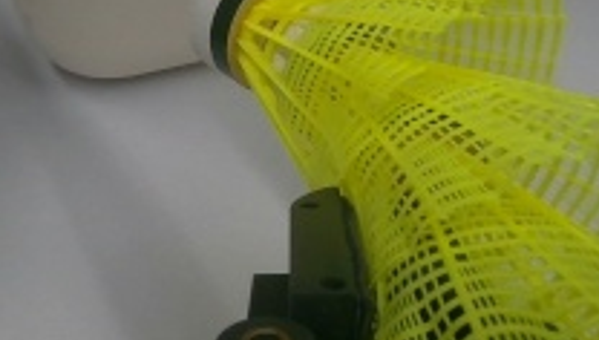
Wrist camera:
Prompt: what depth is the point at [329, 125] at
1) 3.0 centimetres 2) 10.0 centimetres 3) 5.4 centimetres
Response: 2)

Prompt: How far is the point at [329, 125] from the point at [107, 50]?
1) 15.8 centimetres 2) 31.9 centimetres 3) 64.4 centimetres 4) 129.9 centimetres
Response: 1)

Prompt: Camera-to-point at [321, 44] range?
1) 23.8 centimetres 2) 51.4 centimetres 3) 11.0 centimetres
Response: 3)

Prompt: How much distance separates the camera from the point at [7, 87]?
1) 6.4 centimetres 2) 12.5 centimetres 3) 24.2 centimetres
Response: 3)

Prompt: Tell me by how much the point at [142, 139] is farther from the camera than the point at [395, 289].
1) 32.0 centimetres 2) 67.0 centimetres 3) 15.3 centimetres
Response: 3)

Prompt: distance from camera to the point at [116, 64]?
1) 59.2 centimetres 2) 24.0 centimetres 3) 93.0 centimetres 4) 37.7 centimetres
Response: 2)

Prompt: More than 40 centimetres between the camera and the point at [107, 50]?
1) No 2) Yes
Response: 1)

